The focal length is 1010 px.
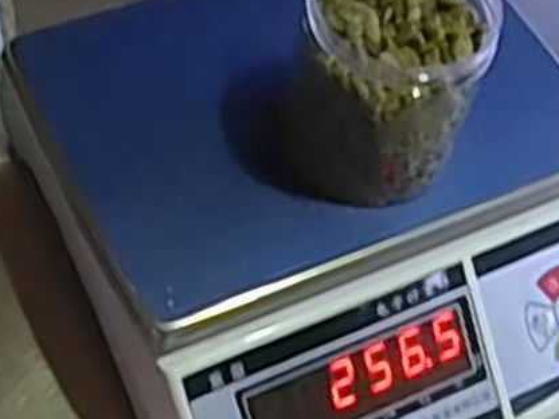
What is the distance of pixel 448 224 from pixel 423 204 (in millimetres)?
18

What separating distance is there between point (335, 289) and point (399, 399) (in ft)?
0.223

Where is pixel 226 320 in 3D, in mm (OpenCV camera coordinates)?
(-24, 51, 462)

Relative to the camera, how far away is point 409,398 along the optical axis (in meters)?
0.509

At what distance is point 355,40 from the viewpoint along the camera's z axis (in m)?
0.431

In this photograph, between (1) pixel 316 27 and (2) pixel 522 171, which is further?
(2) pixel 522 171

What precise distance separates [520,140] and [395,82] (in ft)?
0.402

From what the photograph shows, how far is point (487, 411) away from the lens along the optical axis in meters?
0.525

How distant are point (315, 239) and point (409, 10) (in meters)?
0.115

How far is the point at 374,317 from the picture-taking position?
0.496 meters

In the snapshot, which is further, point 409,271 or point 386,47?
point 409,271

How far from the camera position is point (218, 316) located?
46.0 centimetres

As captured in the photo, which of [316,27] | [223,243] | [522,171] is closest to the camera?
[316,27]

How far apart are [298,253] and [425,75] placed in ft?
0.337

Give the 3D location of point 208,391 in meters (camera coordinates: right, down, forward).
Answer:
(-0.033, 0.083, 0.465)

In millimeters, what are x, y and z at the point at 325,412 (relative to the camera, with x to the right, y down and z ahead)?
(22, 98, 491)

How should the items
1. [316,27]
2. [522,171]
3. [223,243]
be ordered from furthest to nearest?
[522,171] > [223,243] > [316,27]

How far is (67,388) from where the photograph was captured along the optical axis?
0.543 m

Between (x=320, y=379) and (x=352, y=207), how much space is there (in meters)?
0.084

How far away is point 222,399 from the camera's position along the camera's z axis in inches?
18.39

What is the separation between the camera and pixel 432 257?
0.502m

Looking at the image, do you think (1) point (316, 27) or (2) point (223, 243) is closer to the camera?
(1) point (316, 27)

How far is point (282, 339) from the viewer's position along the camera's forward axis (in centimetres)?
47.7
